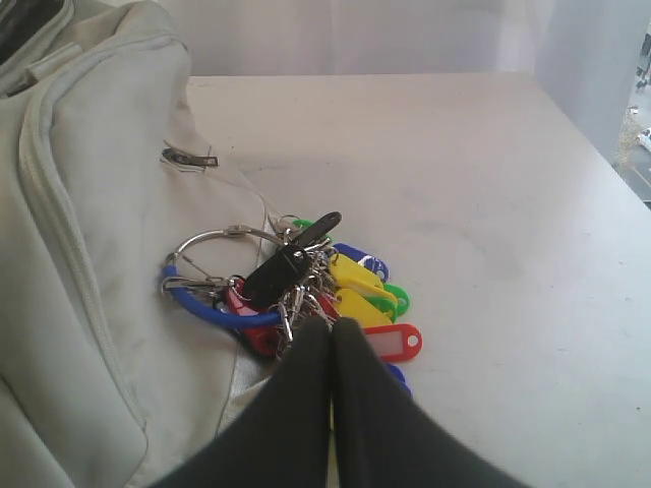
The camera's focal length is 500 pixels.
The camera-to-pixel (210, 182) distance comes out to 37.0 centimeters.
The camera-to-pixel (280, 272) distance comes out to 29.8 centimeters.
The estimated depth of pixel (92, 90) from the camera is 20.8 centimeters.
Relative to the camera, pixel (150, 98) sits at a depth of 24.7 centimeters.
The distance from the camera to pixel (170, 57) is 28.0 centimeters.
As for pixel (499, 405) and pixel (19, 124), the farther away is pixel (499, 405).
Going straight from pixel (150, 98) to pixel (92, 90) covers 4.1 centimeters.
